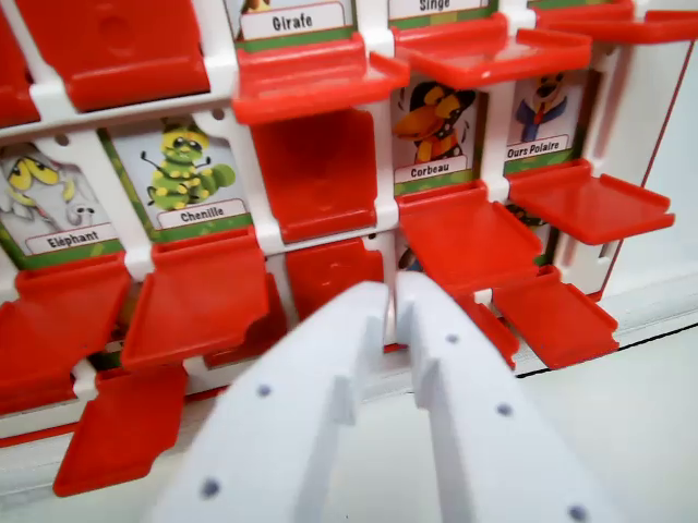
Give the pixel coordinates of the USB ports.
USB ports not visible.
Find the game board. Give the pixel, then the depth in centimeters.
<218, 65>, 7 cm
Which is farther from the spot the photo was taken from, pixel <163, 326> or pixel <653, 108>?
pixel <653, 108>
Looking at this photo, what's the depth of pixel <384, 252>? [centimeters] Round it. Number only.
11
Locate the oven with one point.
Oven not visible.
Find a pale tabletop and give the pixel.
<644, 403>
